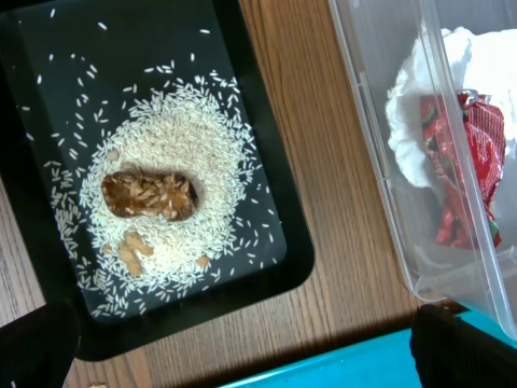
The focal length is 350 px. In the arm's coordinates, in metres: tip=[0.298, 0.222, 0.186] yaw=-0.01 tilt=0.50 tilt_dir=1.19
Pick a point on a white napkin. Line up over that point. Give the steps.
White napkin: pixel (509, 64)
Where the gripper would land: (198, 238)
Error right in the image: about 0.260 m
Error up in the image: about 0.150 m
Image right, in the arm's axes = (cos(yaw), sin(yaw)) = (cos(-0.01), sin(-0.01)) = (1.000, -0.010)
Image up, in the arm's axes = (-sin(yaw), cos(yaw)) = (0.010, 1.000)
Move = error right * image right + error up * image up = 0.260 * (1.000, -0.010) + 0.150 * (0.010, 1.000) = (0.262, 0.147) m
New position = tip + move = (0.298, 0.222) + (0.262, 0.147) = (0.560, 0.369) m
Length of the move = sqrt(0.262^2 + 0.147^2) = 0.300 m
Lined up before moving (within 0.02 m)? 0.300 >= 0.02, so no
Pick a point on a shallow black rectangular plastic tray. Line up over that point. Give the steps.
Shallow black rectangular plastic tray: pixel (112, 335)
Where the gripper would land: (198, 238)
Error right in the image: about -0.064 m
Error up in the image: about -0.074 m
Image right, in the arm's axes = (cos(yaw), sin(yaw)) = (cos(-0.01), sin(-0.01)) = (1.000, -0.010)
Image up, in the arm's axes = (-sin(yaw), cos(yaw)) = (0.010, 1.000)
Move = error right * image right + error up * image up = -0.064 * (1.000, -0.010) + (-0.074) * (0.010, 1.000) = (-0.065, -0.073) m
New position = tip + move = (0.298, 0.222) + (-0.065, -0.073) = (0.233, 0.149) m
Length of the move = sqrt((-0.065)^2 + (-0.073)^2) = 0.098 m
Lined up before moving (within 0.02 m)? 0.098 >= 0.02, so no
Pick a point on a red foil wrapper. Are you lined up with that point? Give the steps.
Red foil wrapper: pixel (484, 119)
Where the gripper would land: (198, 238)
Error right in the image: about 0.208 m
Error up in the image: about 0.094 m
Image right, in the arm's axes = (cos(yaw), sin(yaw)) = (cos(-0.01), sin(-0.01)) = (1.000, -0.010)
Image up, in the arm's axes = (-sin(yaw), cos(yaw)) = (0.010, 1.000)
Move = error right * image right + error up * image up = 0.208 * (1.000, -0.010) + 0.094 * (0.010, 1.000) = (0.209, 0.092) m
New position = tip + move = (0.298, 0.222) + (0.209, 0.092) = (0.507, 0.314) m
Length of the move = sqrt(0.209^2 + 0.092^2) = 0.228 m
Lined up (within 0.02 m)? 0.228 >= 0.02, so no
